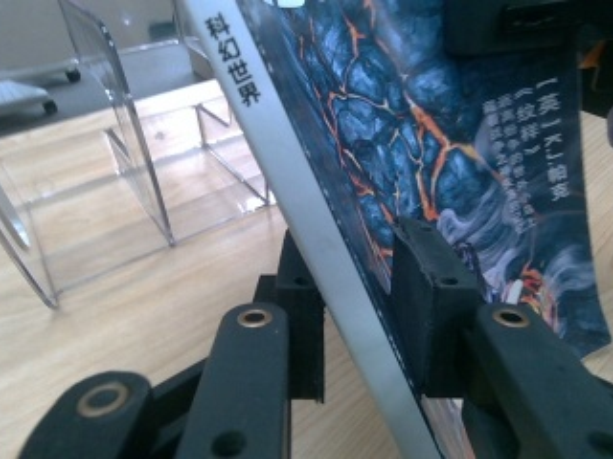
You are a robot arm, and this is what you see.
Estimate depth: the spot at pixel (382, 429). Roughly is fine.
Depth: 20 cm.
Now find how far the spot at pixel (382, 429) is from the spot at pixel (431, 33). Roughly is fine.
Looks like 17 cm.
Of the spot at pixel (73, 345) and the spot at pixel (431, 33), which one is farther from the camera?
I'd go with the spot at pixel (73, 345).
